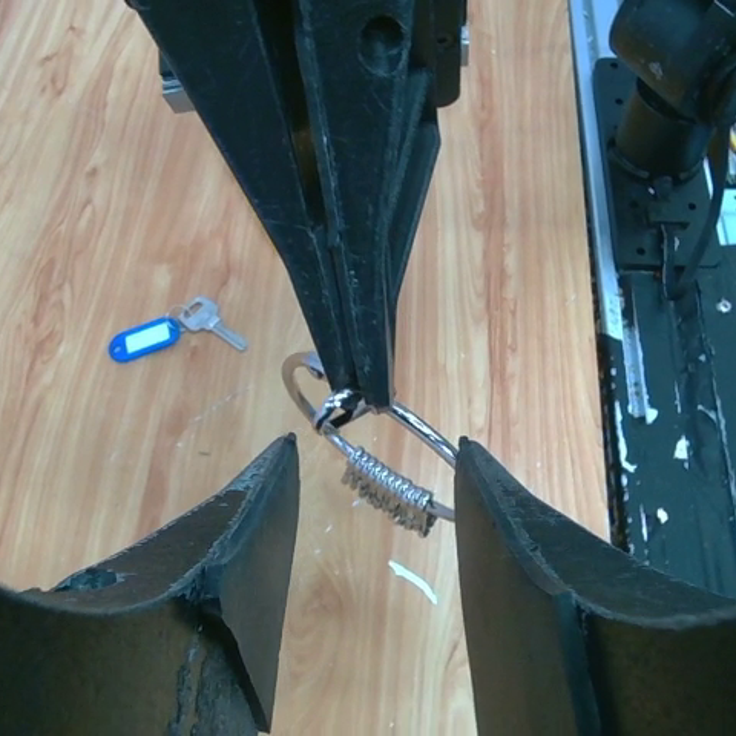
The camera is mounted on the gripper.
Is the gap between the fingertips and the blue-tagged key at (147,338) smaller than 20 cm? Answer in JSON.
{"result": false}
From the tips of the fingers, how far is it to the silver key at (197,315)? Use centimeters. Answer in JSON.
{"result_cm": 32.1}
